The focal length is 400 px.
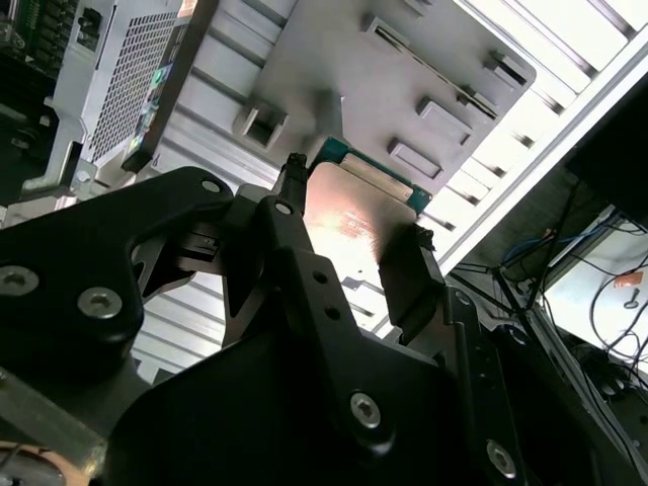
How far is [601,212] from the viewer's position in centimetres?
113.4

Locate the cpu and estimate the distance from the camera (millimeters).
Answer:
(356, 217), 146 millimeters

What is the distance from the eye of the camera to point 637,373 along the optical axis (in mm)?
1684

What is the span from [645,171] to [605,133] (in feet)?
0.706

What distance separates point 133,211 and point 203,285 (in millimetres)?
450

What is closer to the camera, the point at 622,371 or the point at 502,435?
the point at 502,435

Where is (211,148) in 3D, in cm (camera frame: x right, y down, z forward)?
(-11.5, -9.6, 41.7)

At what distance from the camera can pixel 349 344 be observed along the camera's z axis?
73 millimetres

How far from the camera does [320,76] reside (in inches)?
14.62

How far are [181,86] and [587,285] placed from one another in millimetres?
1500

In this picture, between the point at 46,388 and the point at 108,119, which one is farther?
the point at 108,119

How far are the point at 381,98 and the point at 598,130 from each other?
118.9cm

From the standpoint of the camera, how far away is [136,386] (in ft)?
0.212

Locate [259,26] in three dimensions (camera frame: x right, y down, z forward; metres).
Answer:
(-0.056, -0.191, 0.356)

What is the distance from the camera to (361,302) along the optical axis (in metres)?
0.526

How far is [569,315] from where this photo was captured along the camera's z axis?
1.472 metres

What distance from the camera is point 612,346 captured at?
5.110 ft

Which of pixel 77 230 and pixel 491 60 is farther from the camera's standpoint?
pixel 491 60
